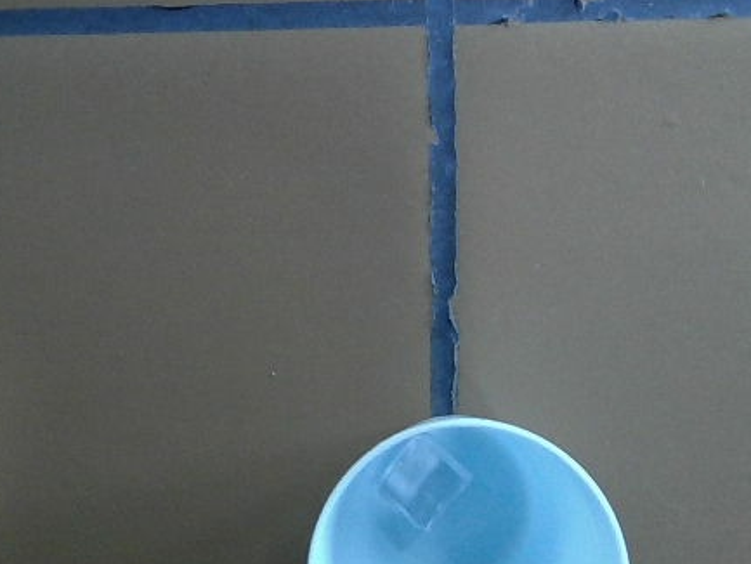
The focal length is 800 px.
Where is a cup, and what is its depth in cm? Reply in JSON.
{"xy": [467, 559], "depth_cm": 26.7}
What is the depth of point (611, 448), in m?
0.27
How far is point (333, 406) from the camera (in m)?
0.28
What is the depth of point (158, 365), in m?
0.28
